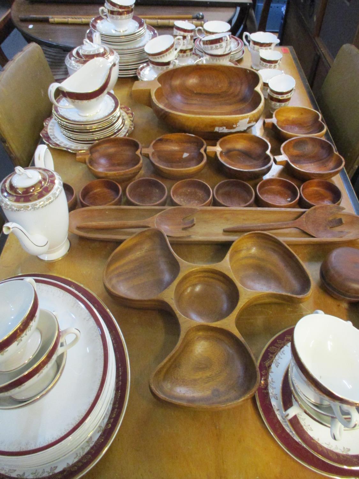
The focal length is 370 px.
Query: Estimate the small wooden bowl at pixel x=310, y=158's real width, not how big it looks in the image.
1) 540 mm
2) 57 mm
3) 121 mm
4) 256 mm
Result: 3
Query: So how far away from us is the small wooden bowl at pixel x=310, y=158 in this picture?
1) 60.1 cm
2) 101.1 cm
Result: 2
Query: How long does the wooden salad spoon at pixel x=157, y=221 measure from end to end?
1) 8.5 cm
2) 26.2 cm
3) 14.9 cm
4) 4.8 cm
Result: 2
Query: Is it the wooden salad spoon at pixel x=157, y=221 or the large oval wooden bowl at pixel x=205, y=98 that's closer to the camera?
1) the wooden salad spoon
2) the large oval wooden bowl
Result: 1
